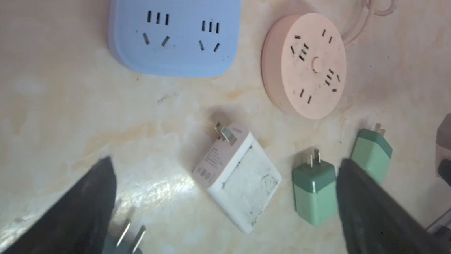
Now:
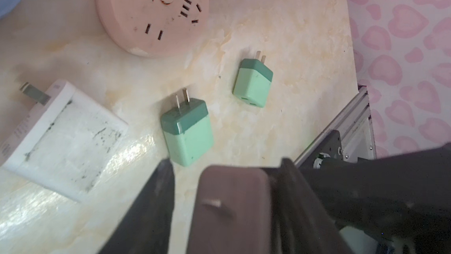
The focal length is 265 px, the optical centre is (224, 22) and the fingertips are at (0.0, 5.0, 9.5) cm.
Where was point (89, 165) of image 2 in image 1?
[255, 204]
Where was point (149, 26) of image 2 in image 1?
[303, 91]
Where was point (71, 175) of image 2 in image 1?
[244, 209]
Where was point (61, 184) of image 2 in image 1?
[238, 214]
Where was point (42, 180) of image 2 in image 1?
[227, 207]
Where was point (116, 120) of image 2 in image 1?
[275, 169]
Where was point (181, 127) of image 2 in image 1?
[315, 186]
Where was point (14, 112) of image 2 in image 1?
[205, 143]
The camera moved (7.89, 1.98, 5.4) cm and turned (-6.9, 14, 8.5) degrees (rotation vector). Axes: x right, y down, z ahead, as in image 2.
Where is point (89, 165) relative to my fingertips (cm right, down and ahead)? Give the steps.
In image 1: (255, 204)
Lens distortion: small
Corrected for the turn = (255, 204) rotated by (6.9, -14, -8.5) degrees = (213, 158)
Shift in x = 213 - 89 = 124 px
Pixels from centre = 213 - 224 = -11 px
Depth = (focal length × move right - pixels from centre × move ahead) / shift = (265 × 7.89 - (-11) × 5.4) / 124 = (2090.85 - (-59.4)) / 124 = 2150.25 / 124 = 17.3 cm
Right of the camera ≈ -8.8 cm
Down from the camera ≈ 8.7 cm
From the fingertips = (right, down, depth) - fingertips = (-8.8, 8.7, 17.3) - (0.0, 5.0, 9.5) = (-8.8, 3.7, 7.8) cm
Between the fingers? no
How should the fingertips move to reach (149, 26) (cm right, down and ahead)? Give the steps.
In image 1: (303, 91)
Lens distortion: small
Corrected for the turn = (303, 91) rotated by (6.9, -14, -8.5) degrees = (242, 49)
Shift in x = 242 - 149 = 93 px
Pixels from centre = 242 - 224 = 18 px
Depth = (focal length × move right - pixels from centre × move ahead) / shift = (265 × 7.89 - 18 × 5.4) / 93 = (2090.85 - 97.2) / 93 = 1993.65 / 93 = 21.4 cm
Right of the camera = (x - centre x) × depth / focal length = (149 - 224) × 21.4 / 265 = -6.1 cm
Down from the camera = (y - centre y) × depth / focal length = (26 - 22) × 21.4 / 265 = 0.3 cm
From the fingertips = (right, down, depth) - fingertips = (-6.1, 0.3, 21.4) - (0.0, 5.0, 9.5) = (-6.1, -4.7, 11.9) cm
Between the fingers? no
